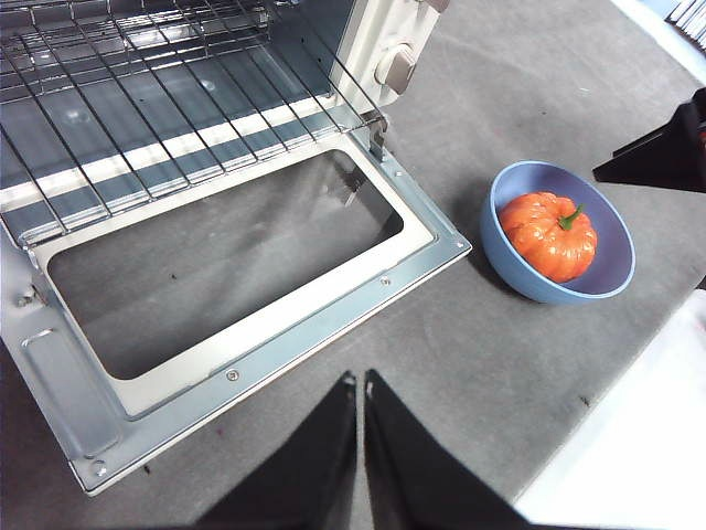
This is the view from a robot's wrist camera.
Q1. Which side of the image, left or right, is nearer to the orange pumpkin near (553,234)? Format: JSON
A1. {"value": "right"}

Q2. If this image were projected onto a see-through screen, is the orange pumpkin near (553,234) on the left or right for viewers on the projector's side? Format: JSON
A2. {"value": "right"}

